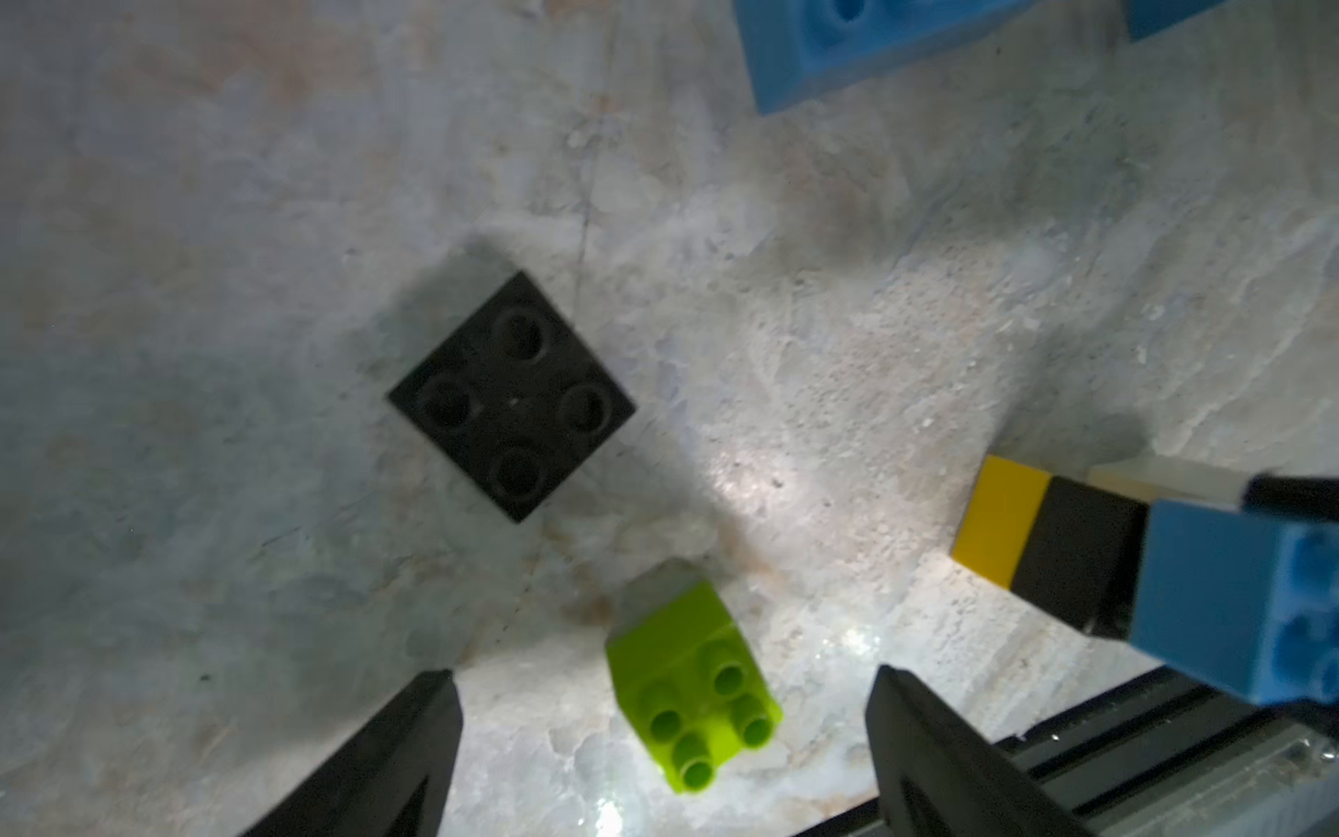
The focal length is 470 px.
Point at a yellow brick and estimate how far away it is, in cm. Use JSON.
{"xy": [1011, 486], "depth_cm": 13.0}
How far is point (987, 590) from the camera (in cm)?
15.0
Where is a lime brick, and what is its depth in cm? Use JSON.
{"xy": [699, 707], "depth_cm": 10.6}
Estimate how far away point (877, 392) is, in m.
0.125
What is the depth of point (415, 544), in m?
0.104
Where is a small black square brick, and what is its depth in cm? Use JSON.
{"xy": [513, 399], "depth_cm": 8.3}
